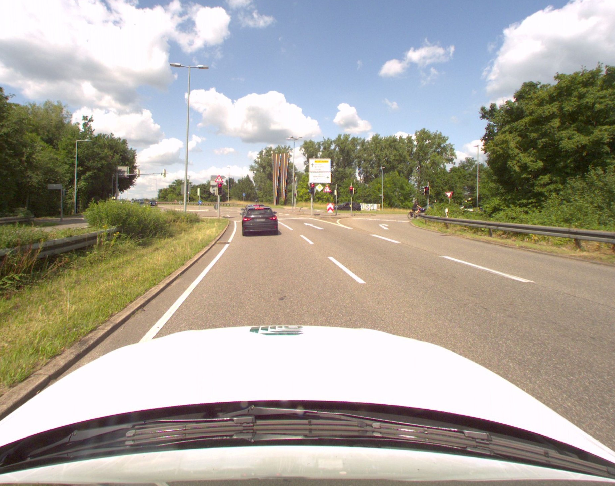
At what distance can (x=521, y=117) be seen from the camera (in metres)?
28.2

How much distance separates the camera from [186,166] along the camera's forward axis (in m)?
19.2

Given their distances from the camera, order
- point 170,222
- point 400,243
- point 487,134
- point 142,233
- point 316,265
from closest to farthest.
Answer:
point 316,265 → point 142,233 → point 400,243 → point 170,222 → point 487,134

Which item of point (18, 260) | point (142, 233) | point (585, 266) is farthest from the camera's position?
point (142, 233)

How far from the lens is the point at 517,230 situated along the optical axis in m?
13.1

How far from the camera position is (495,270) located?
7.89m

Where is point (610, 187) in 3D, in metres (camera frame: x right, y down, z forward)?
(14.72, -2.83, 17.57)

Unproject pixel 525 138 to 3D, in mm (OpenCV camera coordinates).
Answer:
(14877, -7209, 23574)

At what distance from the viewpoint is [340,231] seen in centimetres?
1727

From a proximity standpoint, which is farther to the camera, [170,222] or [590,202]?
[590,202]

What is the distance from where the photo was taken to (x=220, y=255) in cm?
962

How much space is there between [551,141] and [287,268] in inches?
1032

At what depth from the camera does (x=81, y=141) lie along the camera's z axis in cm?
3301

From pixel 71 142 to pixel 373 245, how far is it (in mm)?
39582

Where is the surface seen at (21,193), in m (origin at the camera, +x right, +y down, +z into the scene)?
(-27.75, -4.64, 28.13)

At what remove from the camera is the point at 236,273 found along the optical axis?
7.23 metres

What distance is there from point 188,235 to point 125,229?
4.40m

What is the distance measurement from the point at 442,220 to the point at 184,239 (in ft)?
46.2

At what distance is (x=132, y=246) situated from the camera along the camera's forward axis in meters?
8.99

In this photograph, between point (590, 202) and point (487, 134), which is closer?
point (590, 202)

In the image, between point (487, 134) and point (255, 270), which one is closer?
point (255, 270)

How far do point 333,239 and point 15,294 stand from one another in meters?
10.5

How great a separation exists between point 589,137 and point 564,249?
13.6 m
